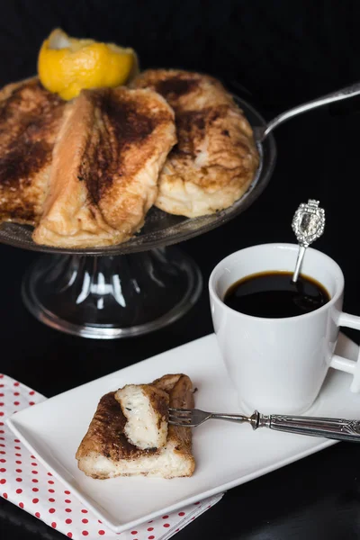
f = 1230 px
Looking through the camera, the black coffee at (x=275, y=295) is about 645mm away.
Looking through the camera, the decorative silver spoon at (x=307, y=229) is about 669mm away.
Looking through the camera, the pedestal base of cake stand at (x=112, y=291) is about 802mm away.
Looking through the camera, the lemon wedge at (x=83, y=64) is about 781mm away.
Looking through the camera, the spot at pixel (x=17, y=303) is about 805mm away.
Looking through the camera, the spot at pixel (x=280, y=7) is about 1039mm away.
